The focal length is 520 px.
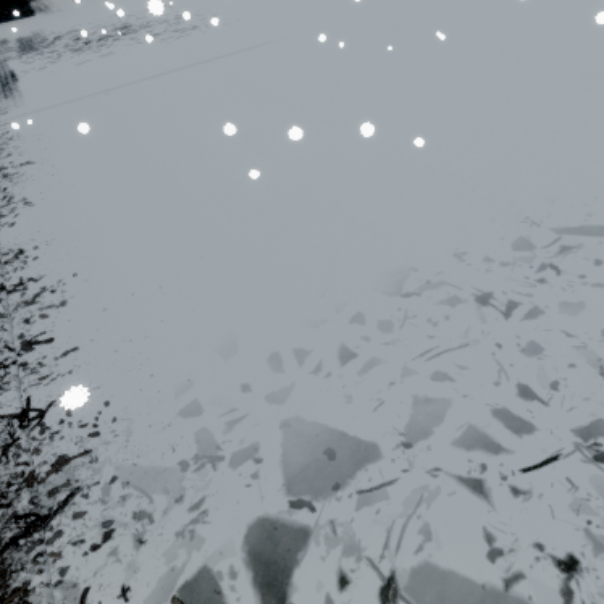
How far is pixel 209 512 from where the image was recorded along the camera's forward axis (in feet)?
10.3

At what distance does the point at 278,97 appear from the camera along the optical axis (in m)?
8.57

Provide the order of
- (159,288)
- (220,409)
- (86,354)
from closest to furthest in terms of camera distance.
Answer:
(220,409), (86,354), (159,288)

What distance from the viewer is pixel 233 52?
11.4 m

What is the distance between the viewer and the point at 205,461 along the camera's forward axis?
3434 mm

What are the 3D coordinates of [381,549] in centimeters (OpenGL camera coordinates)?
(44, -131, -276)

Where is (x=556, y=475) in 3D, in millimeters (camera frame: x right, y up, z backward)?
(1442, -979, -2820)

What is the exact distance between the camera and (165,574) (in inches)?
115

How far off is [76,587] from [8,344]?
2.38 metres

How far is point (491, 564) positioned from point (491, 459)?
59 cm

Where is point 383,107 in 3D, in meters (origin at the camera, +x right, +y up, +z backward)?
(1.23, 2.89, -7.45)

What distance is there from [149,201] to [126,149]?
1.95 meters

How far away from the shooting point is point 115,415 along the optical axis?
12.8ft

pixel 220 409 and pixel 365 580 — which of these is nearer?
pixel 365 580

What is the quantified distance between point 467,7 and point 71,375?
11.5 meters

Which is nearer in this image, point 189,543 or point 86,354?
point 189,543

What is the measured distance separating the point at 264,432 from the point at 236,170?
4.11m

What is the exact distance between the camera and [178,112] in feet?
29.0

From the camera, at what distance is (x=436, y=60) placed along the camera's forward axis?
28.5ft

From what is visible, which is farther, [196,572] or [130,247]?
[130,247]

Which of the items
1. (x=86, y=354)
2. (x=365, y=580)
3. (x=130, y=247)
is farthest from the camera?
(x=130, y=247)

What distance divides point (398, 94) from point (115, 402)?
6.14 meters

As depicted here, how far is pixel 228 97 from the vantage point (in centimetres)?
901
